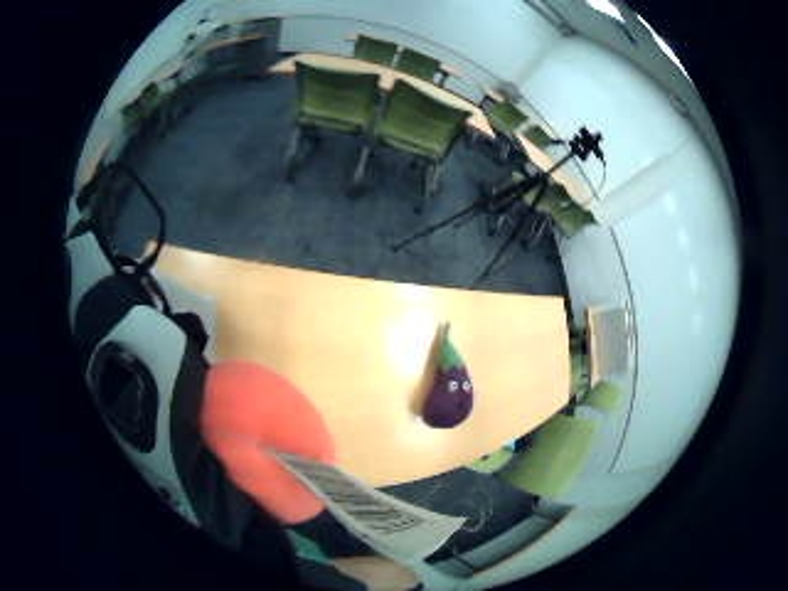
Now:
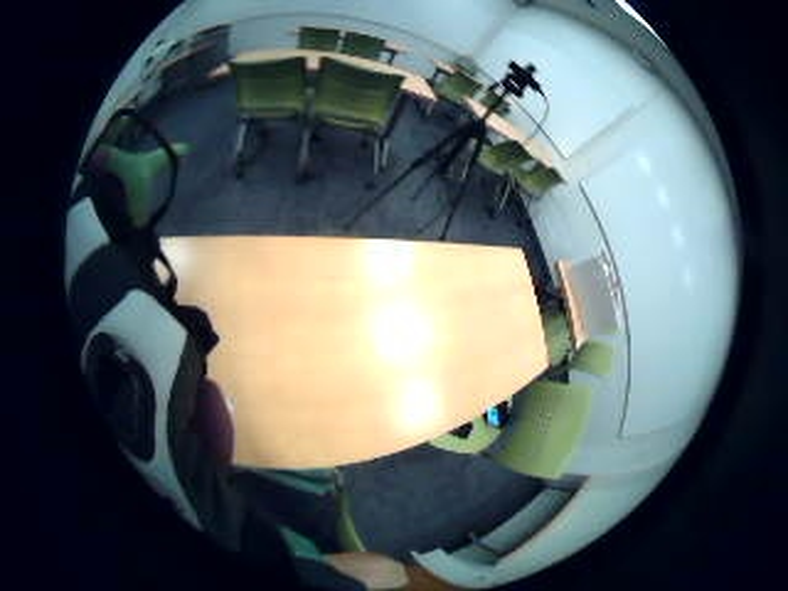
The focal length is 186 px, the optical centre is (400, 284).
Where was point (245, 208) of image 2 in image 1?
[295, 214]
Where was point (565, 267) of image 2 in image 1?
[592, 313]
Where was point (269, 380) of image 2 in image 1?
[367, 416]
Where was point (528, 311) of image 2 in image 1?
[560, 360]
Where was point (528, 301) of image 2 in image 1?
[562, 351]
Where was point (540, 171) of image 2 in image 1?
[575, 210]
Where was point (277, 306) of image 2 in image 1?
[381, 351]
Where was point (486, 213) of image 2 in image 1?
[521, 245]
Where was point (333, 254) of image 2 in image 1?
[429, 306]
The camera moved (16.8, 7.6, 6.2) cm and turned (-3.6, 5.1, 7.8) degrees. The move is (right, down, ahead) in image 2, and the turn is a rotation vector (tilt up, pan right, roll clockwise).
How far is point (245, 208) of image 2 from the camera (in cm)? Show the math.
Same point in image 1: (295, 214)
Lens distortion: too large to triangulate
Depth ≈ 93.7 cm
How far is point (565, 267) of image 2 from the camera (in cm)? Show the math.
Same point in image 1: (592, 313)
Lens distortion: too large to triangulate
Depth ≈ 79.6 cm
